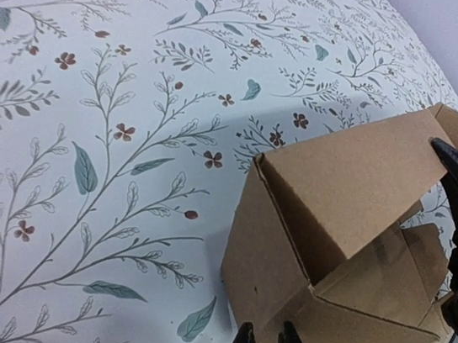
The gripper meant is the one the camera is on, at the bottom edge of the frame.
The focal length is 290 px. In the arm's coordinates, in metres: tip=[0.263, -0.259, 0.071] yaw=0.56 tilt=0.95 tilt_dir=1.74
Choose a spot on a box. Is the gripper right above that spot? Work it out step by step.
Box: at (321, 258)
Going straight down, the gripper lands at: (209, 323)
Gap right in the image ~ 0.010 m
Gap up in the image ~ 0.027 m
Image right, in the arm's axes = (cos(yaw), sin(yaw)) = (cos(0.56), sin(0.56)) = (0.847, 0.531)
Image up, in the arm's axes = (-sin(yaw), cos(yaw)) = (-0.531, 0.847)
Move = gap right * image right + gap up * image up = 0.010 * (0.847, 0.531) + 0.027 * (-0.531, 0.847) = (-0.006, 0.028) m
Goal = tip + move = (0.263, -0.259) + (-0.006, 0.028) = (0.257, -0.231) m
Distance to move = sqrt((-0.006)**2 + 0.028**2) = 0.029 m
Lined up (within 0.02 m)? 0.029 >= 0.02, so no
